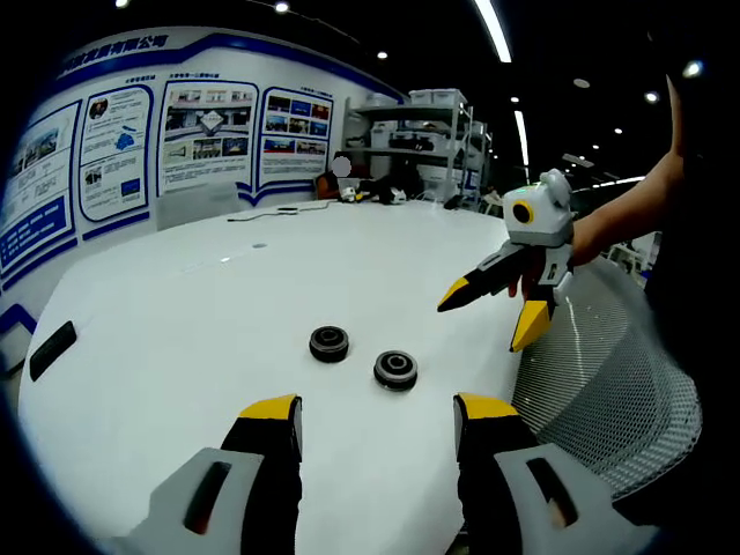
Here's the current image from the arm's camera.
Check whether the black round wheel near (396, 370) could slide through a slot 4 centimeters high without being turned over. yes
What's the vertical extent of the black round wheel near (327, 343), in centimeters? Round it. 2
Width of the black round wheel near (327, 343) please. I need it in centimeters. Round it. 4
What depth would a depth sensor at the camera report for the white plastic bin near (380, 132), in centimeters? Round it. 252
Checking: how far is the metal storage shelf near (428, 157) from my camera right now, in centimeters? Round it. 253
